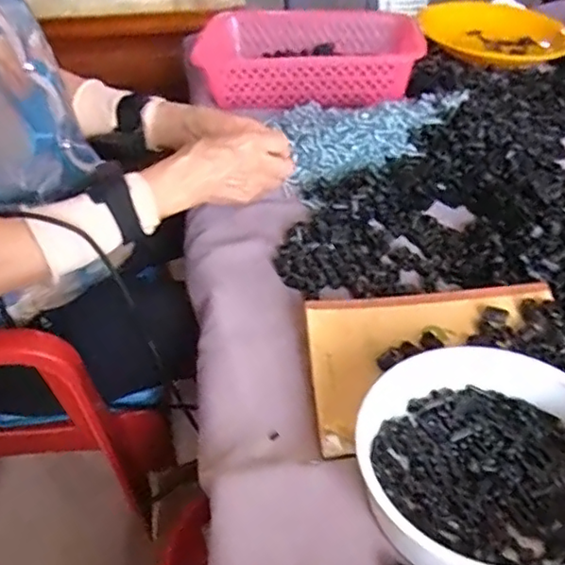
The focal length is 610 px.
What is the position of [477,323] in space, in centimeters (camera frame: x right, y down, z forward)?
(16.1, 3.4, 49.9)

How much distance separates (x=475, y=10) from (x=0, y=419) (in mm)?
981

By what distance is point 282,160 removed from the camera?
61.2 centimetres

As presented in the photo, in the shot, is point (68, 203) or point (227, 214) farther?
point (227, 214)

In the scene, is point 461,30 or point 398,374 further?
point 461,30

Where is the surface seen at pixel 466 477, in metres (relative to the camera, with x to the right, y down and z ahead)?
(0.117, 0.124, 0.381)

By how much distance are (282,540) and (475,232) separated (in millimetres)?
371

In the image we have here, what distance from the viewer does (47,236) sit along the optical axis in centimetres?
51.9

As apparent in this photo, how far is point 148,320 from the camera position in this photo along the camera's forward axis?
675 millimetres

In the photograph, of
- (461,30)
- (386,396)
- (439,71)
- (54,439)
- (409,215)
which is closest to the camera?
(386,396)

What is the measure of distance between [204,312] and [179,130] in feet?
0.876

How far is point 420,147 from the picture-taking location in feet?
2.257

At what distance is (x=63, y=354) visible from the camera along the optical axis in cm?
57.0

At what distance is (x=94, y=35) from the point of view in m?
1.484

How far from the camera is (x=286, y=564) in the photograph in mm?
352

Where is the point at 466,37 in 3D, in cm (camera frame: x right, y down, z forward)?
(31.0, -41.3, 103.3)

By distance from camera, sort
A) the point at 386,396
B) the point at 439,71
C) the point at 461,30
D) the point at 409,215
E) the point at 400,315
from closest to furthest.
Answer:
1. the point at 386,396
2. the point at 400,315
3. the point at 409,215
4. the point at 439,71
5. the point at 461,30

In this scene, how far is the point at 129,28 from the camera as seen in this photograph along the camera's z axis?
149.9cm

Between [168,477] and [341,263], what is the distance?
0.995 feet

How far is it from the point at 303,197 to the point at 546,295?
0.284 meters

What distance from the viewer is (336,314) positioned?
507 millimetres

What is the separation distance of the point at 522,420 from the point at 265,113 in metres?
0.569

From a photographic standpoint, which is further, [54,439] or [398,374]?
[54,439]
